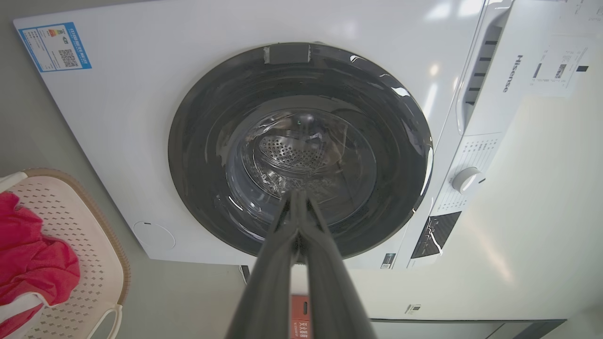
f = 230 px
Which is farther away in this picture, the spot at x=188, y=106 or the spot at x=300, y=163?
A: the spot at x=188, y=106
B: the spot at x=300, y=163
B
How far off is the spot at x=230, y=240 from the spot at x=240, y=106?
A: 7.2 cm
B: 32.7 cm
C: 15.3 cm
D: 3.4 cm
B
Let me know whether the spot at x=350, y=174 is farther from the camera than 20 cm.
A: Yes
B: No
A
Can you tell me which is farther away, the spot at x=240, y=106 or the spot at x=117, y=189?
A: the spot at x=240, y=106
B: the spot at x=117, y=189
B
